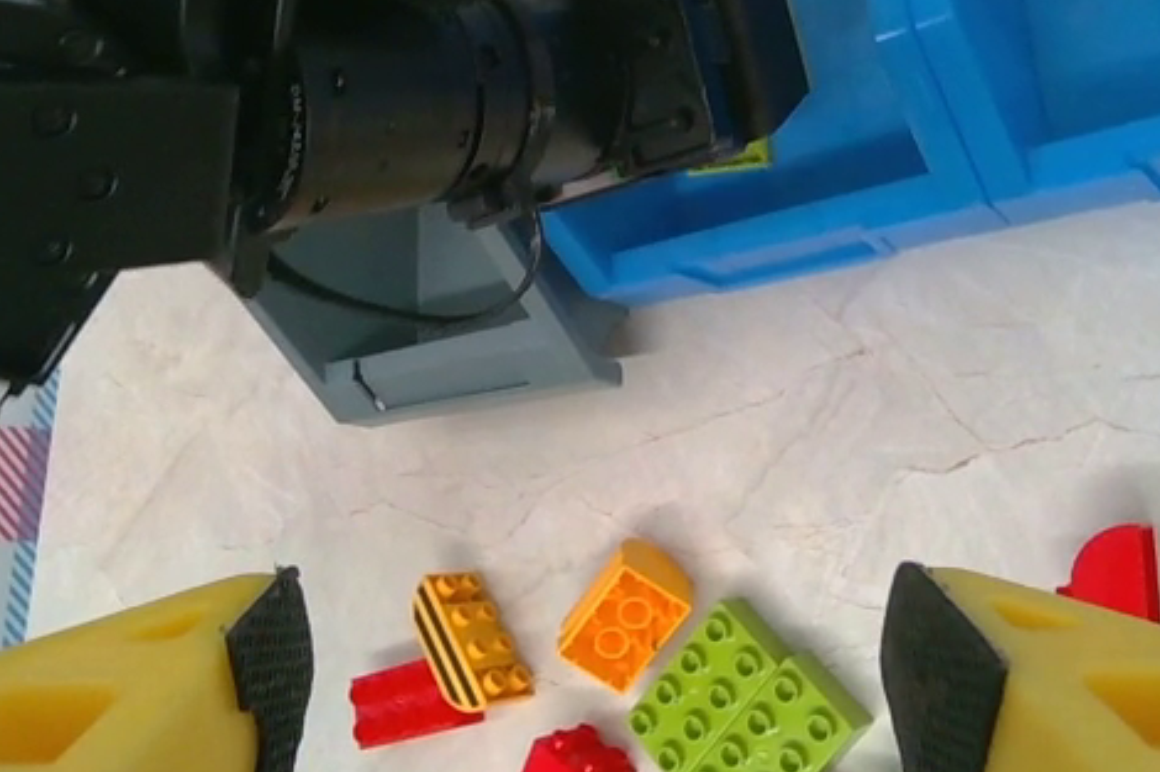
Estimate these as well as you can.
the orange lego at (635,607) measured width:
36 mm.
depth reading for the orange lego at (635,607):
376 mm.
the orange lego at (635,607) actual length:
55 mm.
